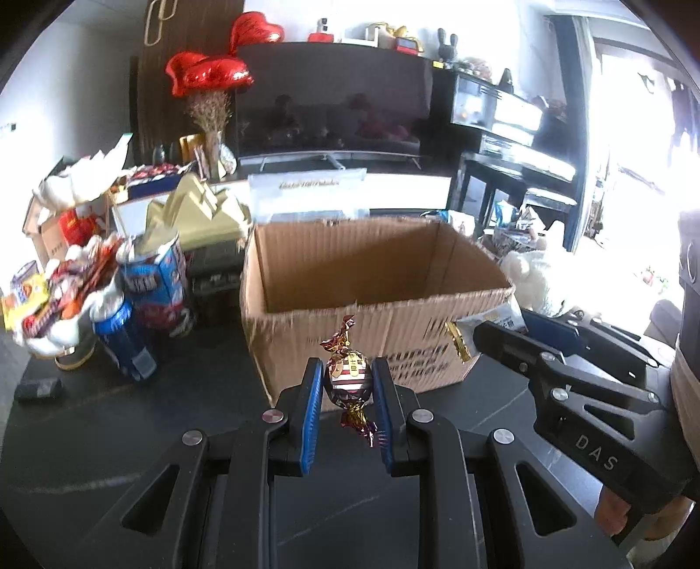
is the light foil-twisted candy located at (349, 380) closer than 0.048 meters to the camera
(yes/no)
no
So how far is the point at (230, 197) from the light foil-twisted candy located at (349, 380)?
0.396 meters
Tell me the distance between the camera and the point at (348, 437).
0.250 meters
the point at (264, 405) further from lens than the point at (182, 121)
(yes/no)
no
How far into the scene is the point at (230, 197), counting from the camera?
0.393 meters
